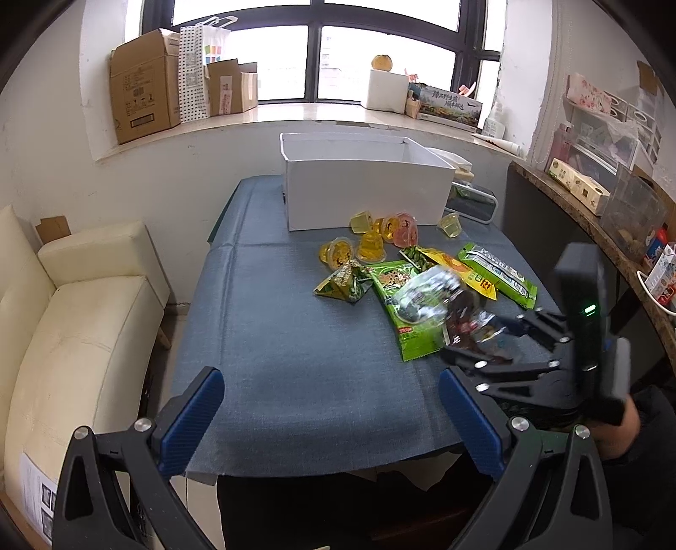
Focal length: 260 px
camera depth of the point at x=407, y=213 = 42.8 cm
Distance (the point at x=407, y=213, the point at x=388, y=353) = 27.0 cm
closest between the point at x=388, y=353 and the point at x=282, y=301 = The point at x=388, y=353
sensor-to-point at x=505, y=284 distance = 33.3 cm
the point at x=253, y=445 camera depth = 19.3 cm
